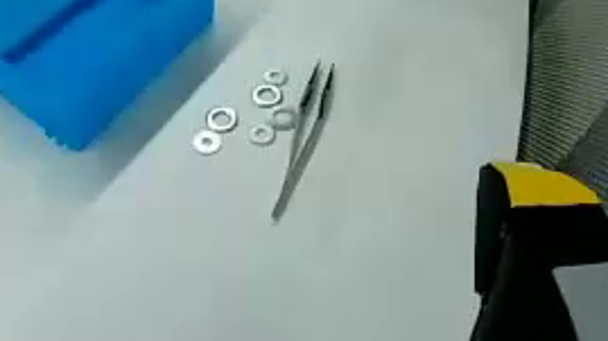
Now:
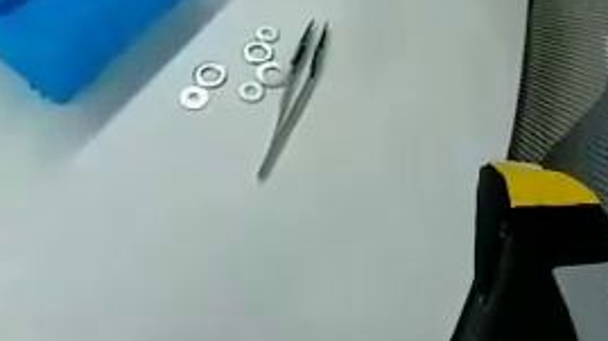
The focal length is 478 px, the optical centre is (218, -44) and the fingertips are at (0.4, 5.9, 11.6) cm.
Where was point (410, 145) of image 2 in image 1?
[416, 180]
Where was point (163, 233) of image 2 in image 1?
[180, 273]
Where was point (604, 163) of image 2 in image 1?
[604, 182]
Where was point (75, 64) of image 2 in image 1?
[89, 112]
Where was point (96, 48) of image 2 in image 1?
[109, 95]
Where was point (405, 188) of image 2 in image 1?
[412, 222]
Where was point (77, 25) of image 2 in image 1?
[90, 73]
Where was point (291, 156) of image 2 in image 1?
[302, 196]
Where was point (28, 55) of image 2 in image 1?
[42, 103]
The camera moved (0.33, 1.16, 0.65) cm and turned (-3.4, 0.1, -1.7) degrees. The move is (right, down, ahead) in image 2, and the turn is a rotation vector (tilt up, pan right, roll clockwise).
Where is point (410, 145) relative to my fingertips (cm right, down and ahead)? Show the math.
In image 1: (416, 180)
Lens distortion: too large to triangulate
Depth: about 23.3 cm
Right of the camera: about 10.6 cm
Down from the camera: about 10.4 cm
Offset = (right, down, depth) - fingertips = (10.6, 10.4, 23.3) - (0.4, 5.9, 11.6) = (10.2, 4.5, 11.7) cm
Is that point where the fingertips would close? no
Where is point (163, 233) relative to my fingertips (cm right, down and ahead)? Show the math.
In image 1: (180, 273)
Lens distortion: too large to triangulate
Depth: about 19.5 cm
Right of the camera: about -2.5 cm
Down from the camera: about 13.0 cm
Offset = (right, down, depth) - fingertips = (-2.5, 13.0, 19.5) - (0.4, 5.9, 11.6) = (-2.9, 7.1, 7.9) cm
Is that point where the fingertips would close? no
